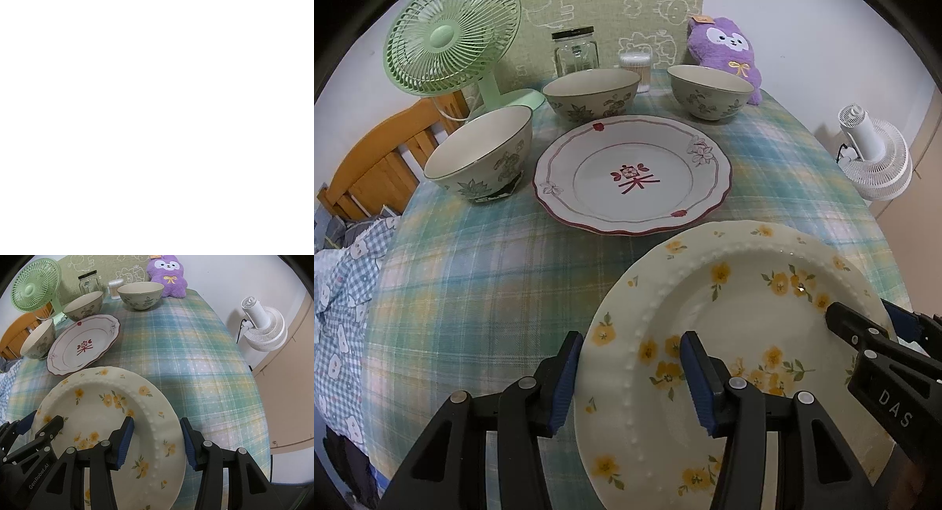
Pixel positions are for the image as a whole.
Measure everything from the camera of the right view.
(1) Determine whether the plaid tablecloth @ (471, 275) or the cotton swab box @ (638, 68) is closer to the camera. Answer in JSON.
Solution: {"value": "plaid tablecloth"}
(2) Determine whether point (574, 244) or point (749, 241) is closer to the camera. Answer in JSON.
Solution: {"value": "point (749, 241)"}
(3) Determine whether point (715, 314) or point (475, 155) is closer to the camera. Answer in JSON.
Solution: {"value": "point (715, 314)"}
(4) Determine whether point (620, 80) or point (445, 308) is closer to the camera. Answer in JSON.
Solution: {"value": "point (445, 308)"}
(5) How far is point (806, 297) from where the picture was taken, in cm? Answer in JSON.
Solution: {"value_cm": 13.1}
